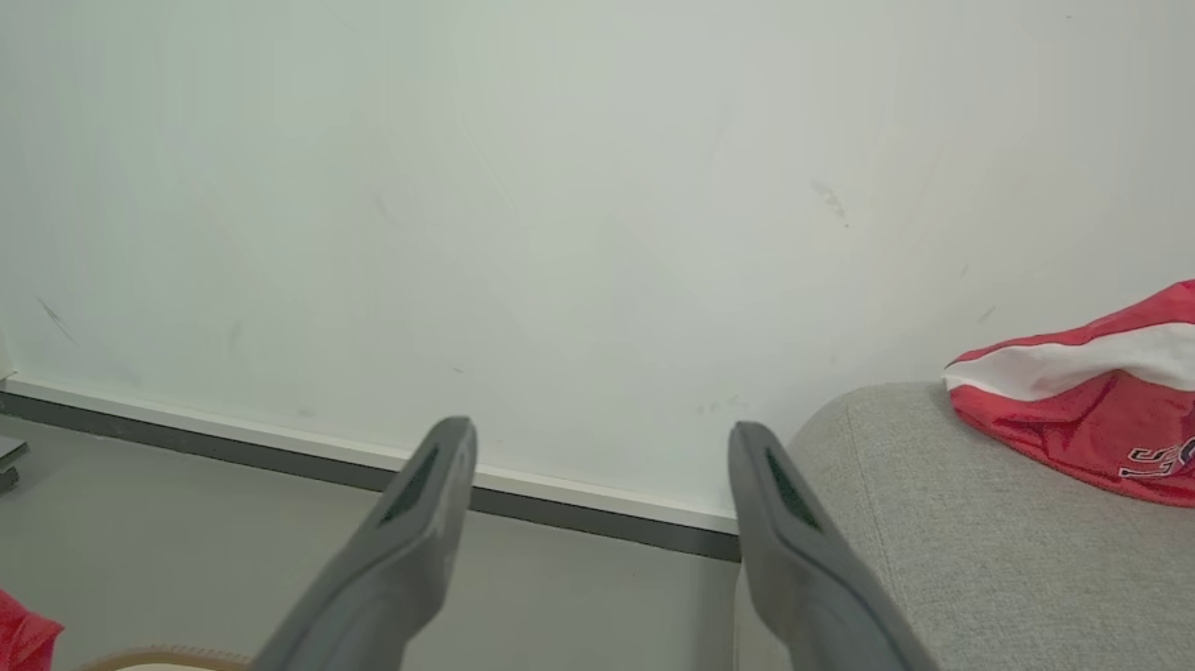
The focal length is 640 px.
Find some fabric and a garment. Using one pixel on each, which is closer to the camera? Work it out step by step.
Fabric: pixel (1189, 654), depth ≈ 24.6 cm
Garment: pixel (1183, 401), depth ≈ 29.6 cm
Comparison: 24.6 < 29.6
Answer: fabric
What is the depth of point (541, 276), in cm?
64.4
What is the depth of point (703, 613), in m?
0.703
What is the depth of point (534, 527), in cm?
79.3
